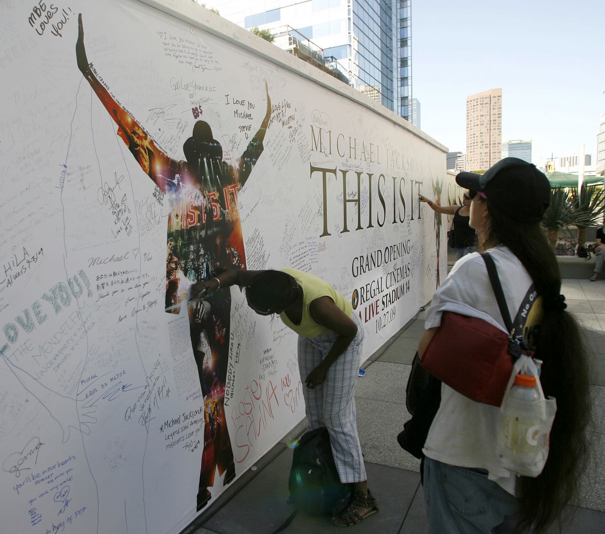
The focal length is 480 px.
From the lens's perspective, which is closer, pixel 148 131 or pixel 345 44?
pixel 148 131

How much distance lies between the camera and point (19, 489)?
1852 millimetres

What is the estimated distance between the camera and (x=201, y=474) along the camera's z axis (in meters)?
2.84

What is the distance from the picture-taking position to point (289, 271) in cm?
281

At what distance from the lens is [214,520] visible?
9.25ft

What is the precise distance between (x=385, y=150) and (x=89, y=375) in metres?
4.77

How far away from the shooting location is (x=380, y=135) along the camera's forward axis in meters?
5.86

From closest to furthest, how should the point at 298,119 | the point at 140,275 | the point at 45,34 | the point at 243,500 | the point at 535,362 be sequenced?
the point at 535,362 < the point at 45,34 < the point at 140,275 < the point at 243,500 < the point at 298,119

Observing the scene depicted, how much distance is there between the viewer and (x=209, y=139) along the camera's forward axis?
282 centimetres

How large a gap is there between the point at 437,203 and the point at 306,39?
3.71 m

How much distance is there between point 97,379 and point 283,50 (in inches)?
103

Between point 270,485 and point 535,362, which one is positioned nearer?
point 535,362

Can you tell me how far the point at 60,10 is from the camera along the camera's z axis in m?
1.95

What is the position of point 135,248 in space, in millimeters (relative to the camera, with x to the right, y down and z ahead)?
(-814, -92, 2346)

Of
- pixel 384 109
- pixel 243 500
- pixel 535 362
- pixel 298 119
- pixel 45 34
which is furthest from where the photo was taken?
pixel 384 109

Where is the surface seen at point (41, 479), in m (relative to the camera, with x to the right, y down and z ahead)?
(-1.05, 0.86, 1.94)

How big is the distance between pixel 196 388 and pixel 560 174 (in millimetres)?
21272

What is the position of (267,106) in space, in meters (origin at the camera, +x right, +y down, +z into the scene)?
(-0.25, -1.13, 3.40)

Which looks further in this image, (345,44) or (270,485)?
(345,44)

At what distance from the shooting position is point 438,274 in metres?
9.55

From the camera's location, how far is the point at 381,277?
19.8 feet

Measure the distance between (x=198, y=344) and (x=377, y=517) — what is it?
4.77 ft

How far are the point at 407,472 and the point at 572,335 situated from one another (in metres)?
2.05
